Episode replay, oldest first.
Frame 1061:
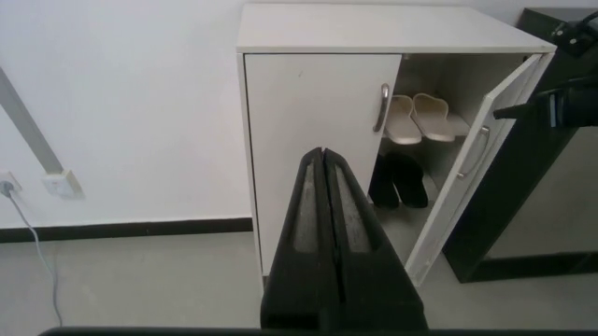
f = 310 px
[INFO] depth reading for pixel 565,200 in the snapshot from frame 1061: 84 centimetres
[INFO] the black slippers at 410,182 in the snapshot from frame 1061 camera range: 90 centimetres
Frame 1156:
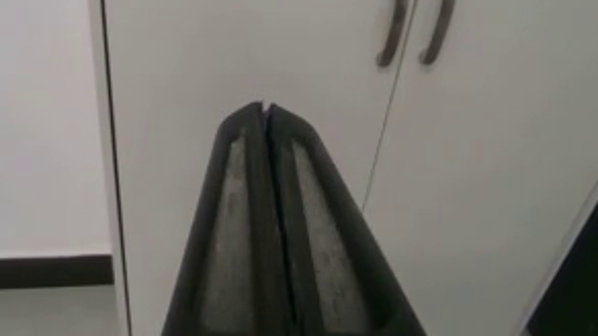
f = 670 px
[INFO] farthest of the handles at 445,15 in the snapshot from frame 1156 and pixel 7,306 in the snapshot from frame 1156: pixel 7,306 in the snapshot from frame 1156
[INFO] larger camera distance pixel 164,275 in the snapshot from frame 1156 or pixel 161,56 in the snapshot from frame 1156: pixel 164,275 in the snapshot from frame 1156
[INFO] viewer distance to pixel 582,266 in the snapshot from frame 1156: 109 centimetres
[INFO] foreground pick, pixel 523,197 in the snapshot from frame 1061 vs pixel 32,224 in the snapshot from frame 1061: pixel 523,197 in the snapshot from frame 1061
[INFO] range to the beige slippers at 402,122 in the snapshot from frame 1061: 71 centimetres
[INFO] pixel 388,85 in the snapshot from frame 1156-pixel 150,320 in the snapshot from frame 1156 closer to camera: pixel 388,85 in the snapshot from frame 1156
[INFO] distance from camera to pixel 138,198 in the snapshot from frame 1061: 106 centimetres
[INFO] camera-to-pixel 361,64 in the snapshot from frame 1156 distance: 61 centimetres
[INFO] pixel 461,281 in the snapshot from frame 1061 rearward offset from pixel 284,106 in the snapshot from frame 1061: 55 centimetres
